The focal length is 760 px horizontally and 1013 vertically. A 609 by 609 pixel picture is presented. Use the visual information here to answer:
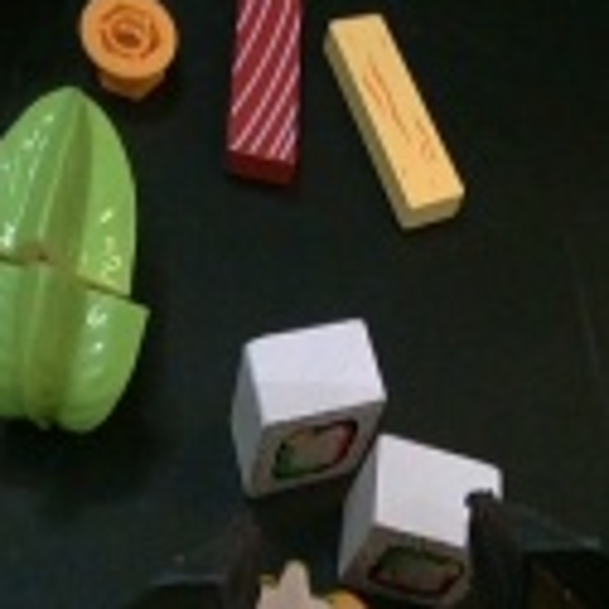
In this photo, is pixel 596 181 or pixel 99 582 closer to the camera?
pixel 99 582

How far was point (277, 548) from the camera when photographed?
233 millimetres

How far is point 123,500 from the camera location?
0.752 ft

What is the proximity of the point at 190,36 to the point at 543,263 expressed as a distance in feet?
0.512

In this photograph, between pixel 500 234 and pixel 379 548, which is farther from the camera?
pixel 500 234

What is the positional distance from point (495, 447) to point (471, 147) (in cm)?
10.4

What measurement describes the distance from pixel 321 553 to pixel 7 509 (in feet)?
0.309

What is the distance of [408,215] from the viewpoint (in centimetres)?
28.9

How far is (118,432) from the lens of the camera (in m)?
0.238

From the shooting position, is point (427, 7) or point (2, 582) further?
point (427, 7)

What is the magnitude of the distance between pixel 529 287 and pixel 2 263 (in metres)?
0.190

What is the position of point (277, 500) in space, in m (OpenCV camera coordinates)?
(-0.008, 0.047, 0.240)

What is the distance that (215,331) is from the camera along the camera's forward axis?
10.24 inches

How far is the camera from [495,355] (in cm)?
28.0

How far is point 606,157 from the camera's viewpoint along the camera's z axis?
0.337 m

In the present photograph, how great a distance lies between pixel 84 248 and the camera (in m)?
0.225

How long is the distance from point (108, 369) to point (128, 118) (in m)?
0.099

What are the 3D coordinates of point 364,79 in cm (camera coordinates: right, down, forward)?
(2.4, -6.5, 30.5)

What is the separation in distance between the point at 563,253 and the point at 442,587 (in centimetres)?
13.1

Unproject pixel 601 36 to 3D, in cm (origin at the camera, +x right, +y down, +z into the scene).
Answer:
(14.3, -9.6, 37.0)

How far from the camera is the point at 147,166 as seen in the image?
0.283 meters
